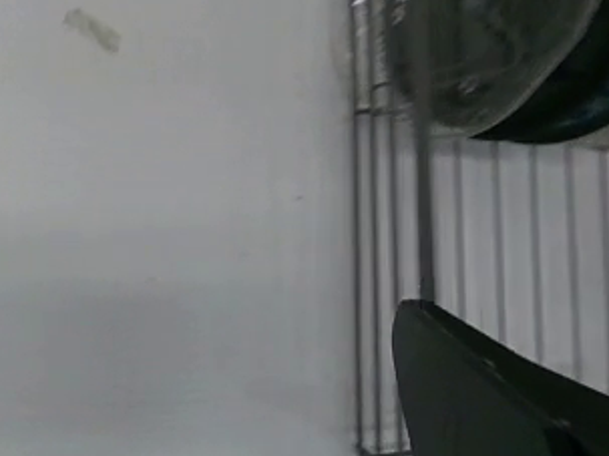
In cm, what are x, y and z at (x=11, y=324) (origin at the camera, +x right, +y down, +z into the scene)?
(-14.0, 4.6, 36.3)

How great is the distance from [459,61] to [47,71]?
21.6 cm

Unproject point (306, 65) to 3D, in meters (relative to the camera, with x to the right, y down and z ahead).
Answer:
(0.000, -0.093, 0.453)

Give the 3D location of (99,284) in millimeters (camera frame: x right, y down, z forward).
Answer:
(-102, 28, 386)

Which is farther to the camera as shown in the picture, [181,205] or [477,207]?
[477,207]

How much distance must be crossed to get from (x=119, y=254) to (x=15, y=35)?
12.0 cm

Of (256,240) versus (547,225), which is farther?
(547,225)

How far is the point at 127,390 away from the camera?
0.391 meters

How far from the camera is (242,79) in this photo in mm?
432

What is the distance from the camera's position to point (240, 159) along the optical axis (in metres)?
0.429

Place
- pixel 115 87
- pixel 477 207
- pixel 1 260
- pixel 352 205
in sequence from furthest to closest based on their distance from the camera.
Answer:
pixel 477 207
pixel 352 205
pixel 115 87
pixel 1 260

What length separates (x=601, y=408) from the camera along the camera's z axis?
0.095 m

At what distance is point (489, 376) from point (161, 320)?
0.315 metres

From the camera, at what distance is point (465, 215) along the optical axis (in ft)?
1.646

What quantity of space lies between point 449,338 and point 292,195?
1.072 ft

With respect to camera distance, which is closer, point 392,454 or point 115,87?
point 115,87

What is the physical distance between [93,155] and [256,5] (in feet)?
0.422

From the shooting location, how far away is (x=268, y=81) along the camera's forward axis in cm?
44.0

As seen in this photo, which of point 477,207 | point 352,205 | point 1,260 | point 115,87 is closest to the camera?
point 1,260

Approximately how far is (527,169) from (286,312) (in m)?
0.197

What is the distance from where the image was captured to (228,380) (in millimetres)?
419

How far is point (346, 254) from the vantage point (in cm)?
46.0

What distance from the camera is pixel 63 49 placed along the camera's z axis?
383 millimetres
